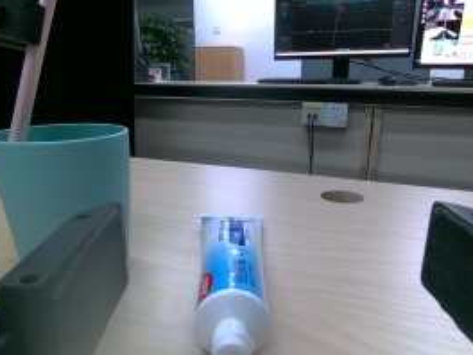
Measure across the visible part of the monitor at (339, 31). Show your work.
Physical size ≈ 58.5 cm
Opposite edges: (275, 31), (412, 31)
Apparent size = 412 - 275 = 137 px
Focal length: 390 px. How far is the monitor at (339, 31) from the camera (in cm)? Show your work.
Distance from the camera = focal length × physical size / apparent size = 390 × 58.5 / 137 = 166.5 cm
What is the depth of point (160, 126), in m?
1.71
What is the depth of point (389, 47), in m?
1.61
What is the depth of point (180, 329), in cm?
21.8
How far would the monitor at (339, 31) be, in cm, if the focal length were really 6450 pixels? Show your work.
Distance from the camera = focal length × physical size / apparent size = 6450 × 58.5 / 137 = 2754.2 cm
